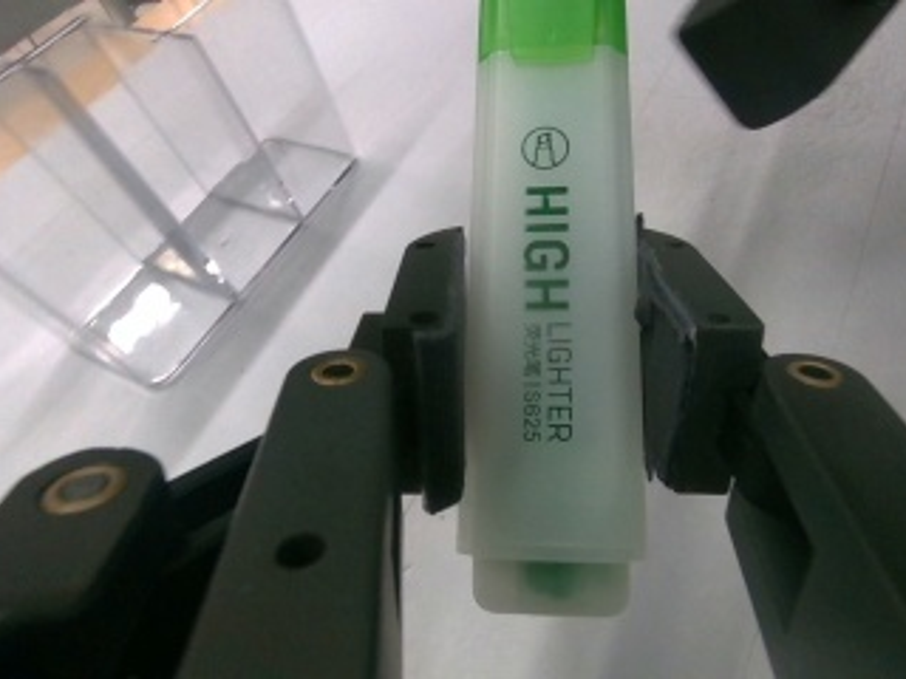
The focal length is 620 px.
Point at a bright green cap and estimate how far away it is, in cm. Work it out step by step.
Pixel: (547, 32)
Edge pixels: (482, 31), (624, 31)
Size in the image = 624 - 482 = 142 px
True size ≈ 2.1 cm
Depth = focal length * true size / size in the image = 620 * 2.1 / 142 = 9.2 cm
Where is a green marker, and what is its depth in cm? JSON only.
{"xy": [553, 496], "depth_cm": 7.6}
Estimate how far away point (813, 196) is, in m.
0.21
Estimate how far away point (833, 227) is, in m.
0.20
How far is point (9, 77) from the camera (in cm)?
14.5
